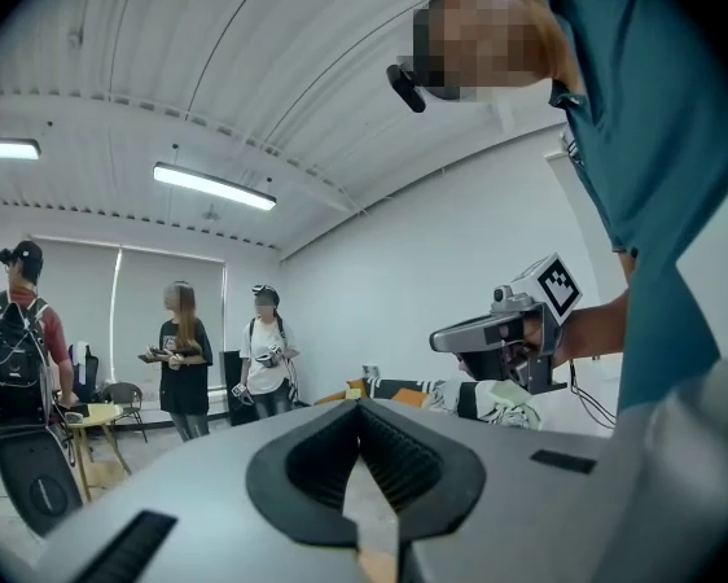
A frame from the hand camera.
Are the camera and the spot at (214,264) more than 6 m apart? True or false?
false
distance camera the spot at (387,289)
Round it. Use a full sentence.
From the look of it, the spot at (387,289) is 2.1 m from the camera.
Ranking the spot at (341,382) and the spot at (288,182) by distance from the camera, which comes out farther? Use a full sentence.
From the camera's viewpoint, the farther of the spot at (341,382) and the spot at (288,182) is the spot at (341,382).
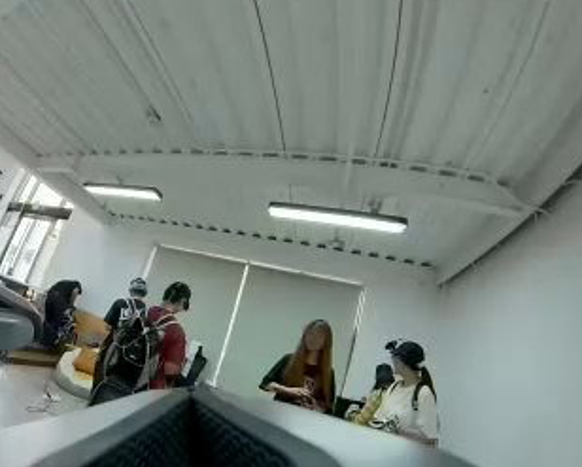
Are the camera and the spot at (42,276) more than 8.5 m apart? True or false?
false
distance camera the spot at (242,360)
Round it. Use a full sentence.
From the look of it, the spot at (242,360) is 3.8 m from the camera.
